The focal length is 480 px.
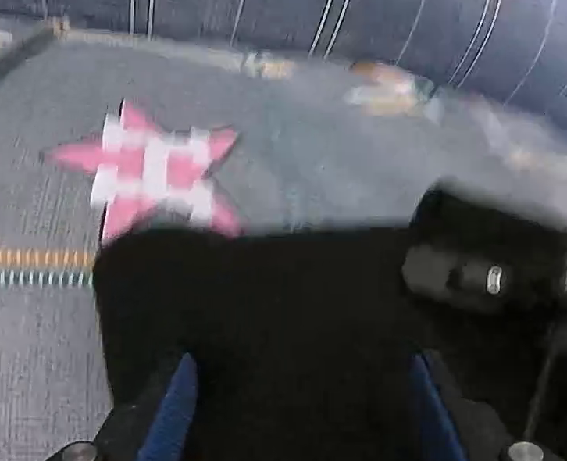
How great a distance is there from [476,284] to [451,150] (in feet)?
0.612

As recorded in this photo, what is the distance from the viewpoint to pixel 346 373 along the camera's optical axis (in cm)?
17.3

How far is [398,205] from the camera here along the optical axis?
278mm

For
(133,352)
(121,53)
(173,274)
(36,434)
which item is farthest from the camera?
(121,53)

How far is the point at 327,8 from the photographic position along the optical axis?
0.366 meters

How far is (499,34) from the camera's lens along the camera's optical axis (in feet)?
1.398

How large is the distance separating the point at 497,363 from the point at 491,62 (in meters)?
0.370

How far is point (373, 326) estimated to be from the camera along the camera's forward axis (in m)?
0.190

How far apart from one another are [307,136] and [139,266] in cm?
14.7

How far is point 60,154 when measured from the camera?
0.209m

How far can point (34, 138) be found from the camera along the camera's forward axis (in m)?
0.210

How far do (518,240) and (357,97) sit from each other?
0.615ft

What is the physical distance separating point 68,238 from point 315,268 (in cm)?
10.3

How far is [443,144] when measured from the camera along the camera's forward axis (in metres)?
0.345

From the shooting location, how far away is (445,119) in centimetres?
38.0

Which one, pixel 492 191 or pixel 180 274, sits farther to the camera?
pixel 492 191

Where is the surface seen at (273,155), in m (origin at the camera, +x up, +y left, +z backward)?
(0.041, 0.005, -0.263)

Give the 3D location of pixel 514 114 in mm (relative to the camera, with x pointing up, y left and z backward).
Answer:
(127, -249, -473)

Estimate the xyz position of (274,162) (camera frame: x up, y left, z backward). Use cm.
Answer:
(3.7, 0.5, -26.0)

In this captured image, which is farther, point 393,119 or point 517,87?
point 517,87

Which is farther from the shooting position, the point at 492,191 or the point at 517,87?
the point at 517,87

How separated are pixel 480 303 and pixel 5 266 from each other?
0.190 metres

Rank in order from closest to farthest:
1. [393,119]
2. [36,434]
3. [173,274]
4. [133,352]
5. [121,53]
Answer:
[36,434] < [133,352] < [173,274] < [121,53] < [393,119]
